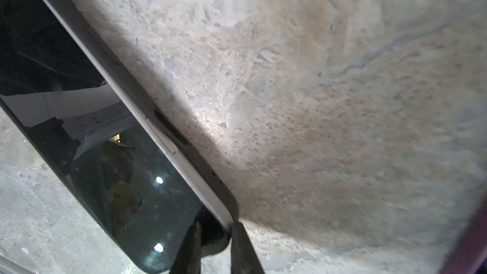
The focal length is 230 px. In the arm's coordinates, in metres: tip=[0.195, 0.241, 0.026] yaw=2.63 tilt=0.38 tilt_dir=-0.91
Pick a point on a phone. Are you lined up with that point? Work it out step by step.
Phone: at (138, 176)
Where the gripper would land: (210, 232)
Gap right in the picture ≈ -0.035 m
Gap up in the picture ≈ 0.018 m
Picture right, in the arm's axes = (cos(yaw), sin(yaw)) = (cos(2.63), sin(2.63)) = (-0.872, 0.490)
Picture up, in the arm's axes = (-sin(yaw), cos(yaw)) = (-0.490, -0.872)
Move = gap right × picture right + gap up × picture up = -0.035 × (-0.872, 0.490) + 0.018 × (-0.490, -0.872) = (0.022, -0.033) m
Target = tip + move = (0.195, 0.241) + (0.022, -0.033) = (0.217, 0.208) m
Distance to move = √(0.022² + (-0.033)²) = 0.040 m
Lined up (within 0.02 m)? 0.040 ≥ 0.02, so no
